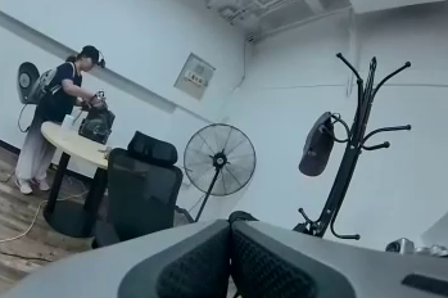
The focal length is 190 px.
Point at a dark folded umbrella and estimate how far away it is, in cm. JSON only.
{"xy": [316, 145], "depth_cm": 93.3}
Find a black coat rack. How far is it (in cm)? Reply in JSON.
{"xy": [357, 138], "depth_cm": 75.8}
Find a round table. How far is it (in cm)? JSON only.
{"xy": [78, 145], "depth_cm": 132.1}
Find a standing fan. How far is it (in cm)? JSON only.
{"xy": [220, 168], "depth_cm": 226.5}
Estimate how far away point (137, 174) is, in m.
1.19
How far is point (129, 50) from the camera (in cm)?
240.1
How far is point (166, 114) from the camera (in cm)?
286.5
